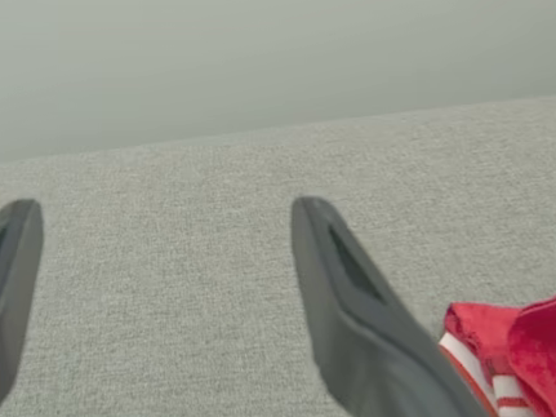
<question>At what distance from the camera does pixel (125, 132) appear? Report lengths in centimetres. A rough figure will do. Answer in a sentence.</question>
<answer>Pixel (125, 132) sits 71 cm from the camera.</answer>
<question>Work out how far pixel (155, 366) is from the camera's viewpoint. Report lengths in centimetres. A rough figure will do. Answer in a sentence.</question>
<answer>Along the camera's viewing axis, pixel (155, 366) is 27 cm out.</answer>
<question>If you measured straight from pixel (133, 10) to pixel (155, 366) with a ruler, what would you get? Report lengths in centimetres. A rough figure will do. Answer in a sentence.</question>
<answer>Measured point to point, pixel (133, 10) and pixel (155, 366) are 47 cm apart.</answer>
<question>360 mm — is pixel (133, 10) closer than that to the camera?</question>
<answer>No</answer>
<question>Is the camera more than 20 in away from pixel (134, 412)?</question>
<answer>No</answer>
